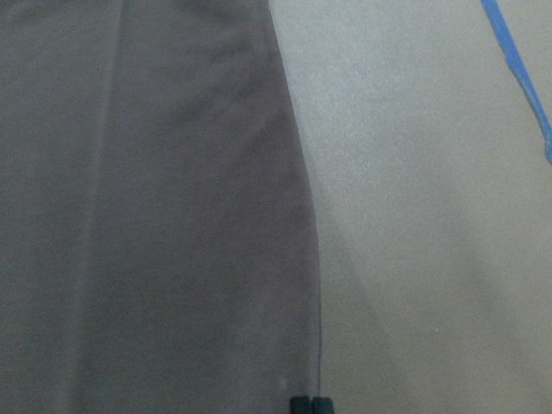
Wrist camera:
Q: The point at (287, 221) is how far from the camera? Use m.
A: about 0.225 m
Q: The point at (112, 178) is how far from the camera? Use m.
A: about 0.244 m
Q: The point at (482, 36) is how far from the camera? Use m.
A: about 0.265 m
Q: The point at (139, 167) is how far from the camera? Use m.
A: about 0.245 m
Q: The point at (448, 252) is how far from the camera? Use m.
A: about 0.212 m
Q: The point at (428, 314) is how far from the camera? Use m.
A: about 0.201 m
